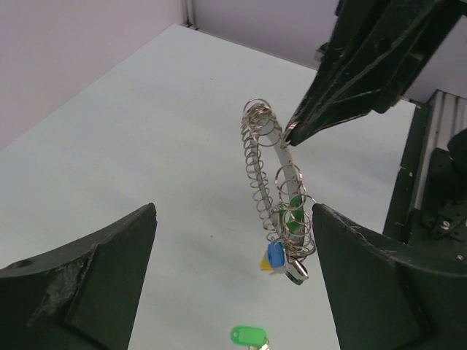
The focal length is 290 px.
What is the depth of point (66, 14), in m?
0.554
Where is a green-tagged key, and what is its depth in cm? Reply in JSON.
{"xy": [242, 335], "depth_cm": 38.3}
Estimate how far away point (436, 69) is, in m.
0.670
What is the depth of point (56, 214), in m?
0.482
